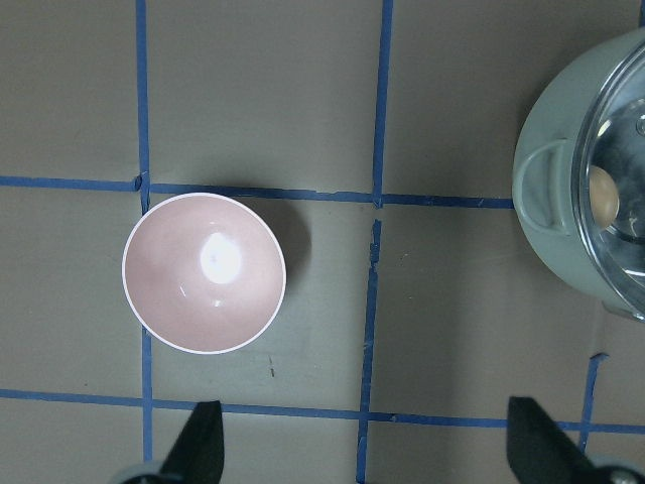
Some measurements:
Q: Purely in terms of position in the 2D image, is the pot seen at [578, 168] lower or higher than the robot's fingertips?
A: The pot seen at [578, 168] is higher in the 2D image.
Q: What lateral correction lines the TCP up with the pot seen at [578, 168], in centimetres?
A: Close to 16.9 cm to the right.
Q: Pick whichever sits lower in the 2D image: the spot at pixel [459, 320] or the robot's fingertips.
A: In the 2D image, the robot's fingertips appear lower than the spot at pixel [459, 320].
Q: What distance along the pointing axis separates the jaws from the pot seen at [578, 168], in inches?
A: 7.5 in along the approach axis.
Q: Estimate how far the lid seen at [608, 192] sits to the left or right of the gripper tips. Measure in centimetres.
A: Close to 22.3 cm to the right.
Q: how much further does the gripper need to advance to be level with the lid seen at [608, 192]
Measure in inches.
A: 9.6 in from the fingertips.
